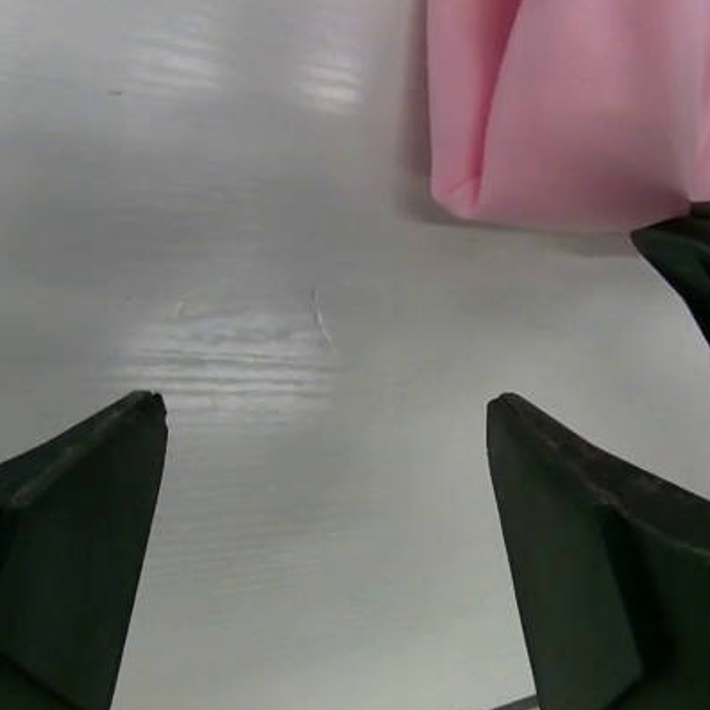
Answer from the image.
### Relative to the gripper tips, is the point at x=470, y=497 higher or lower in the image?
Lower.

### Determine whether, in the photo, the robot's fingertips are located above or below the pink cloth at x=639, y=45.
Below.

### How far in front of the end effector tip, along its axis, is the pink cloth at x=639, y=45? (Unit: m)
0.099 meters.

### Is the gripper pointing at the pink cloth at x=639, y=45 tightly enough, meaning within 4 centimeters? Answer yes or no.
No.

